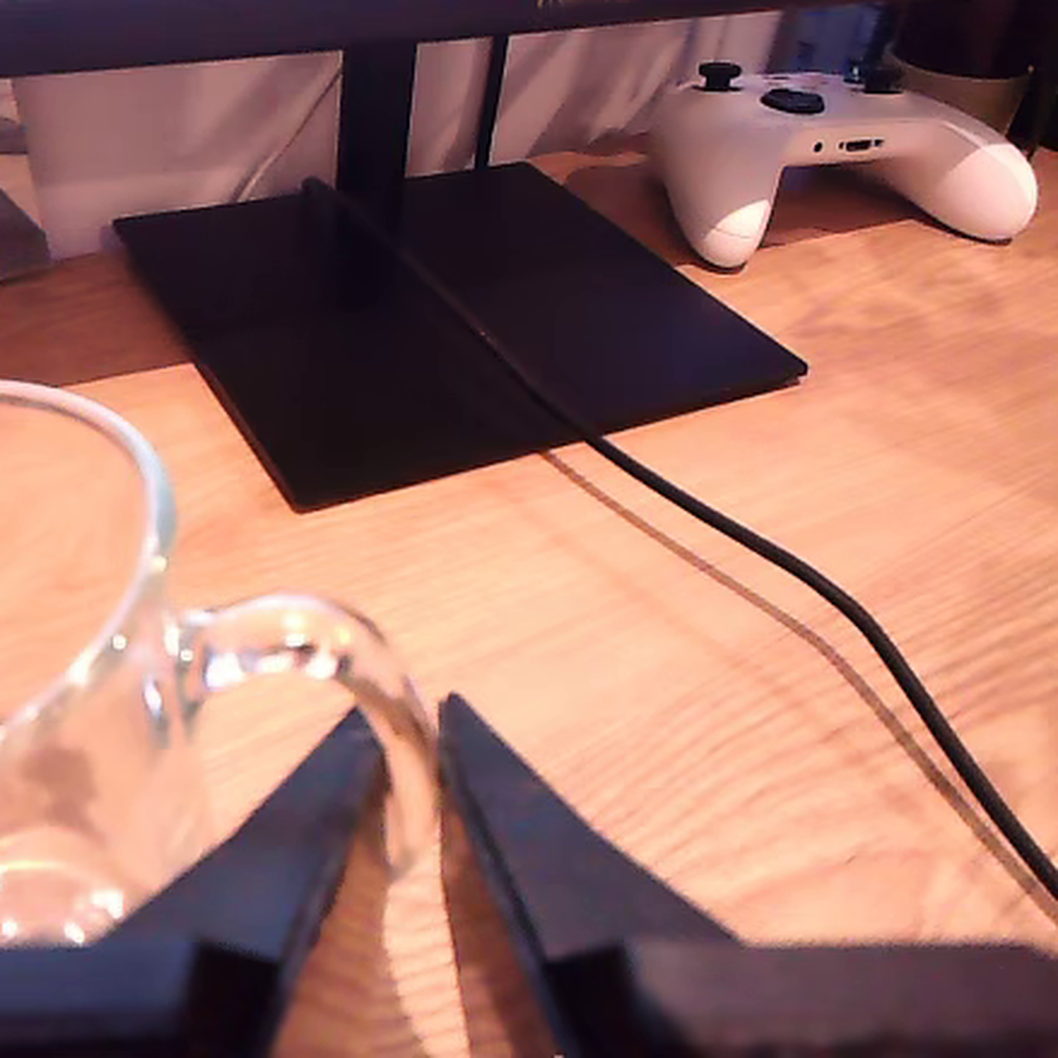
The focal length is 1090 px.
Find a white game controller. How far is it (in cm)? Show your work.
Pixel: (726, 131)
Edge pixels: (660, 171), (998, 137)
Span in pixels = √((998 - 660)² + (171 - 137)²) = 340 px
Physical span ≈ 13.8 cm
Depth = focal length × physical span / span in pixels = 1090 × 13.8 / 340 = 44.2 cm
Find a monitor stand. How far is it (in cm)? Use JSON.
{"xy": [362, 394], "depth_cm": 33.1}
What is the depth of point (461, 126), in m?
0.486
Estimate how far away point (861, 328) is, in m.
0.393
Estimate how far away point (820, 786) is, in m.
0.230
